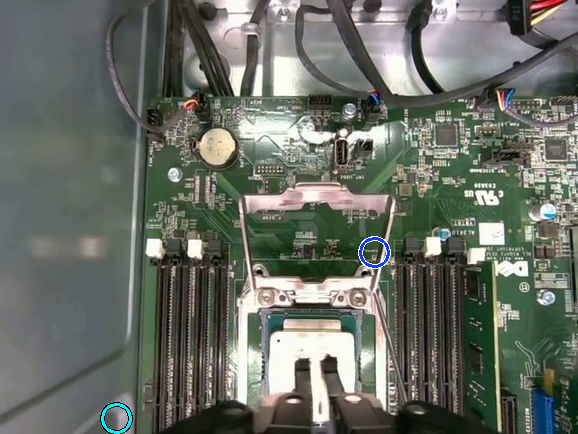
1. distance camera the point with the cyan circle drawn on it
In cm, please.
17.2 cm
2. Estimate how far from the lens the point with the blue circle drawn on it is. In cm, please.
18.8 cm
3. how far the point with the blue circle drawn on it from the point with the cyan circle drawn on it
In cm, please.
15.2 cm
